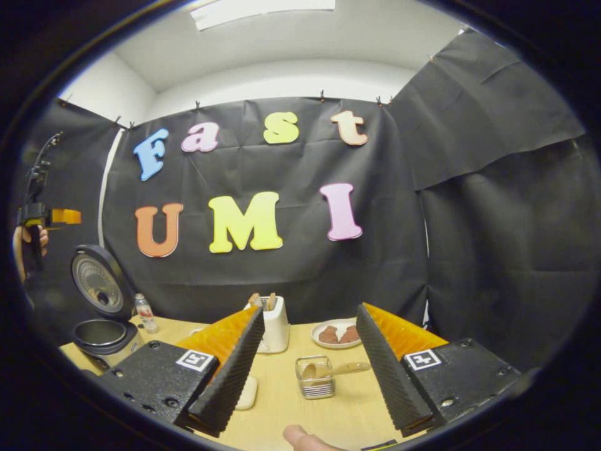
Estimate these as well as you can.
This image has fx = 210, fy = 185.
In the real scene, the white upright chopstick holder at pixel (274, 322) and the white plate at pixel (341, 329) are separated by 0.272 m, point to point.
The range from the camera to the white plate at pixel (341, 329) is 0.621 m.
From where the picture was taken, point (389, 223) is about 0.912 m away.
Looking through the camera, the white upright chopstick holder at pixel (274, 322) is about 0.510 m away.
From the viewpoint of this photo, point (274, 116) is 1.038 m away.
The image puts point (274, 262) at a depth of 0.885 m.
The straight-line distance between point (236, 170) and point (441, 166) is 1.013 m.
